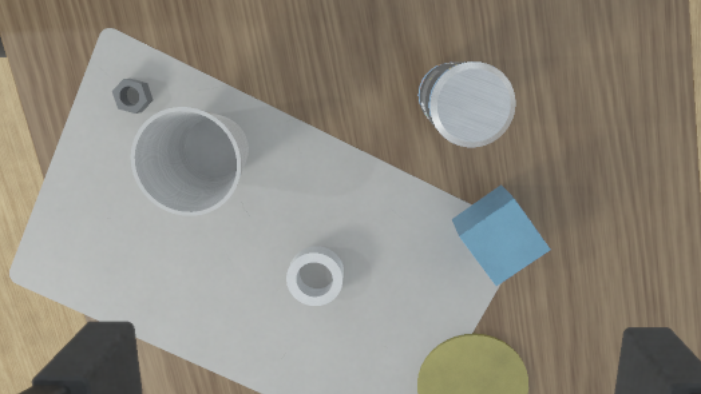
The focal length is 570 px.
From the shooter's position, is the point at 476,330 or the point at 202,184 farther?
the point at 476,330

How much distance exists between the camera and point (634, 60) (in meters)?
0.46

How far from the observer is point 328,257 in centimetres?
49.7

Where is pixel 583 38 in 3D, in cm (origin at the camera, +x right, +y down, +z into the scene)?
(19.2, -13.1, 46.2)

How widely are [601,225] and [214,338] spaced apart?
0.36m

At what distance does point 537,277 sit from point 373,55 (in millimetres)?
244

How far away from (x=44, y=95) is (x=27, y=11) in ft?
0.23

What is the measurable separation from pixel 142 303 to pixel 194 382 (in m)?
0.09

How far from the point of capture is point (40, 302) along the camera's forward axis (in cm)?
144.8

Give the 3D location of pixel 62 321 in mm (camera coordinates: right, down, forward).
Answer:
(-709, 306, 1456)

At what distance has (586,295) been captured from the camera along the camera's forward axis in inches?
20.16

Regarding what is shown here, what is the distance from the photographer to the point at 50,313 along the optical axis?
145.3 cm

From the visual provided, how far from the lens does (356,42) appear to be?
0.47 metres

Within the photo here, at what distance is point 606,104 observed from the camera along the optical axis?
473 mm

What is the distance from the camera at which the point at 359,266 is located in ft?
1.70
